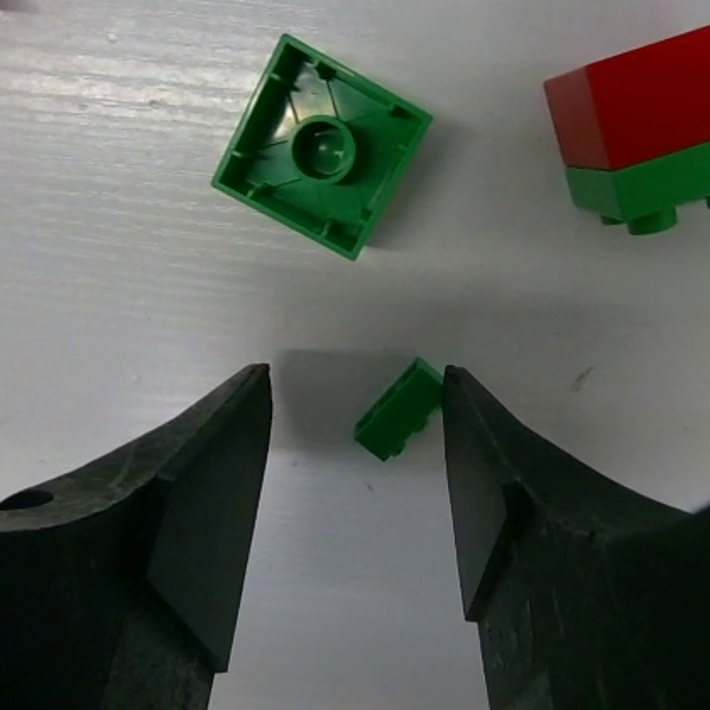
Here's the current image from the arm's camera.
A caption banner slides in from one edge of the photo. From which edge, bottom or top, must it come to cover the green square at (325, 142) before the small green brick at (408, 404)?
Top.
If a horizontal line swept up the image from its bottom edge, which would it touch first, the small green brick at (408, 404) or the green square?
The small green brick.
